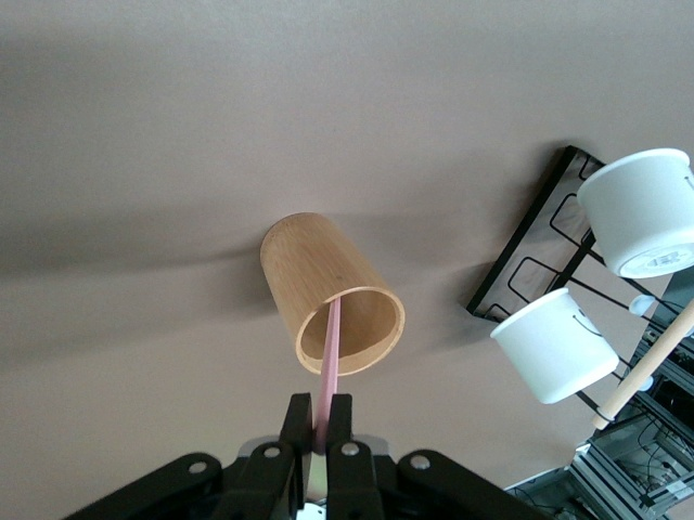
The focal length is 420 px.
<question>what depth is pixel (193, 176) at
Give it in centimetres. Leave out the unit.</question>
<answer>32.4</answer>
<question>What's the camera depth reading for pixel (621, 146), in centimetres? Leave out the unit.</question>
<answer>48.9</answer>
<question>Is pixel (194, 482) at less than 20 centimeters from the camera?</question>
<answer>yes</answer>
<question>Pixel (64, 103) to pixel (193, 176), how far, in centimetres? Leave out the unit.</question>
<answer>9.2</answer>
<question>Pixel (64, 103) further away than pixel (483, 120)?</question>
<answer>no</answer>
<question>Tell me how far into the scene pixel (595, 54) sits, measured from the camera. Give it in centimetres. Leave out the unit.</question>
<answer>41.1</answer>
